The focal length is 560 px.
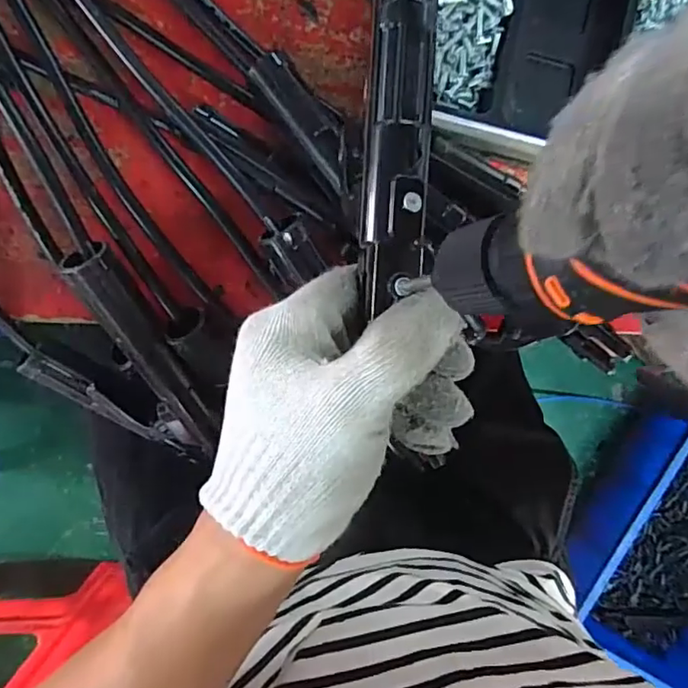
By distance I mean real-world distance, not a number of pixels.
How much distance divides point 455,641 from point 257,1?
0.397 meters

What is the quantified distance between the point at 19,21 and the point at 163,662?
13.54 inches

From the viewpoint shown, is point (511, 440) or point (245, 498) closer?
point (245, 498)

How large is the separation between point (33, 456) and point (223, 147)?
1006 mm

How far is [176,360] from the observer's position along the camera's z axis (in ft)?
1.155

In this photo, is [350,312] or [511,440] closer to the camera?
[350,312]

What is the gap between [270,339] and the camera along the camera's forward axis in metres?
0.234

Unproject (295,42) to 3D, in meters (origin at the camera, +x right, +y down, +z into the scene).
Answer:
(-0.031, -0.190, 0.360)

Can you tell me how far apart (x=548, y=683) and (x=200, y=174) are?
0.336m

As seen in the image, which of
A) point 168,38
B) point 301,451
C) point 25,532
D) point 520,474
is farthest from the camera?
point 25,532

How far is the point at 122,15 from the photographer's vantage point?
345 millimetres

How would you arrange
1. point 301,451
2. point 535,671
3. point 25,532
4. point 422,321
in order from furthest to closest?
point 25,532 > point 535,671 > point 422,321 > point 301,451

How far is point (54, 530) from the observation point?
1.197 metres

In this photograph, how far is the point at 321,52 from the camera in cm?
36.3

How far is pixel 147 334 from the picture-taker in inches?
13.29

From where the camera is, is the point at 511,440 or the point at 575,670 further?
the point at 511,440

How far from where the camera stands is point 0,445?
1.071 metres

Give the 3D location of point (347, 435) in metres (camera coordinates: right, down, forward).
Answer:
(0.001, 0.034, 0.210)

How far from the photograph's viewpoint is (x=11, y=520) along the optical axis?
3.810 feet

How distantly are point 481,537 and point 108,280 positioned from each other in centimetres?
34.6

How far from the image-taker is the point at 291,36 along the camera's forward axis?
0.359m

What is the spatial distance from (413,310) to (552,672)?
20.6 cm

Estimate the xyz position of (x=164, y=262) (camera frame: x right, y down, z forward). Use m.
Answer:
(-0.106, -0.048, 0.333)
